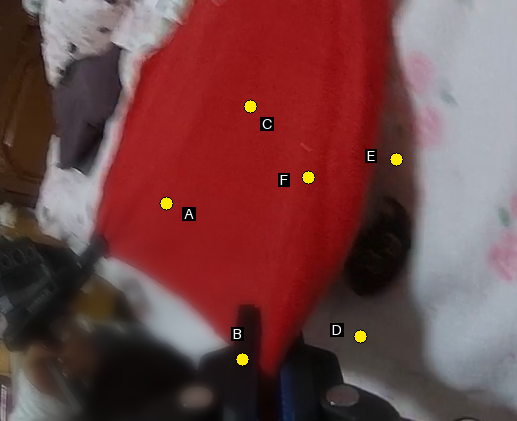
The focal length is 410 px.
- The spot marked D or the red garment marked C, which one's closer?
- The spot marked D
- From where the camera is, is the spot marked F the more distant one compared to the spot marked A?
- No
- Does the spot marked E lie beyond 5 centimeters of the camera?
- Yes
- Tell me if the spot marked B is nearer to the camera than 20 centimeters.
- Yes
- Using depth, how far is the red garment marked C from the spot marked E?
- 8.7 centimeters
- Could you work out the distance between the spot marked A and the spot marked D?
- 17.0 centimeters
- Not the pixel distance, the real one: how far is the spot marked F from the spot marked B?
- 6.3 centimeters
